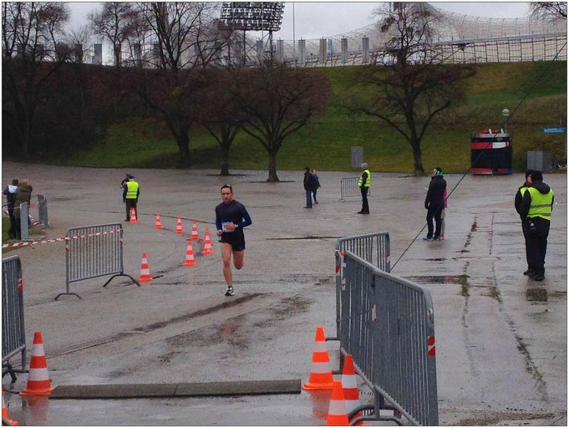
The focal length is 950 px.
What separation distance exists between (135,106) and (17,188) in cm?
4713

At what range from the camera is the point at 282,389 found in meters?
8.66

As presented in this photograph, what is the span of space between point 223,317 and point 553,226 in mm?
14187

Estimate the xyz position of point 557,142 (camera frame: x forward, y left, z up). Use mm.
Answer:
(63406, -18236, 4768)

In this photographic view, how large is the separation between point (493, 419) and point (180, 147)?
66.4m

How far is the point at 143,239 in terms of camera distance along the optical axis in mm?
25406

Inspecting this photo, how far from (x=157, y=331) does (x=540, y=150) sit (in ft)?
180

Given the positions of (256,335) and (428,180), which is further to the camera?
(428,180)

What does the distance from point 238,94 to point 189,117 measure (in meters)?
11.0

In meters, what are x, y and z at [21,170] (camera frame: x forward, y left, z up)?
(69.94, 19.38, 3.17)

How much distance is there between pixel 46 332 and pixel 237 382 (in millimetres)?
4331

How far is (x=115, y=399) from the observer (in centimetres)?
855

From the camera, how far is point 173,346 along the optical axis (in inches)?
432

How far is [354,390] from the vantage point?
7.84m

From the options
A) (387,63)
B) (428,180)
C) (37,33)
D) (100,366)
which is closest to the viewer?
(100,366)

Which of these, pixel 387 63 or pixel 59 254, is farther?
pixel 387 63

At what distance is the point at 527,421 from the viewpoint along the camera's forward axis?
7328mm

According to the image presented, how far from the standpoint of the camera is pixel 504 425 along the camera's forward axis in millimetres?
7219

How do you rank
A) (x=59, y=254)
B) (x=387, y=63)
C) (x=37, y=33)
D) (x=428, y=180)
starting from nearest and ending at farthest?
(x=59, y=254) → (x=428, y=180) → (x=387, y=63) → (x=37, y=33)

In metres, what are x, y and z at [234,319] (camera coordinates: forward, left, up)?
(12.59, 0.66, -1.40)

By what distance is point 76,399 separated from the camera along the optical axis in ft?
28.3

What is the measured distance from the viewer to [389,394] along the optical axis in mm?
7297

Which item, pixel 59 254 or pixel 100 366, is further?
pixel 59 254
